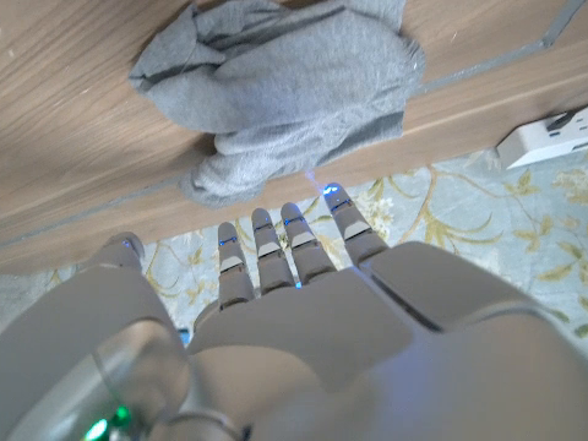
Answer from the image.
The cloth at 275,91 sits 0.258 metres from the camera.
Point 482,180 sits 0.580 metres from the camera.
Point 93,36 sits 0.188 metres from the camera.
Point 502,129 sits 0.520 metres from the camera.
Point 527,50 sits 0.341 metres from the camera.
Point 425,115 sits 0.418 metres from the camera.
